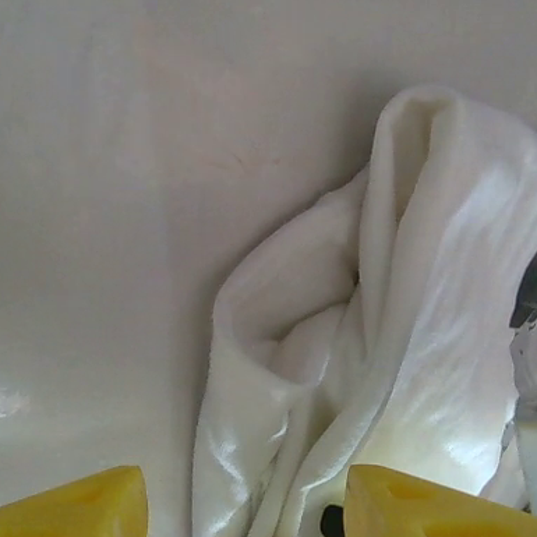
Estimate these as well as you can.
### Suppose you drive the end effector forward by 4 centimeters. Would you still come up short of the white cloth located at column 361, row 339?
yes

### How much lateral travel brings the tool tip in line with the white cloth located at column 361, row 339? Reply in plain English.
The sideways correction needed to align the end effector with the white cloth located at column 361, row 339 is 3.7 centimeters to the right.

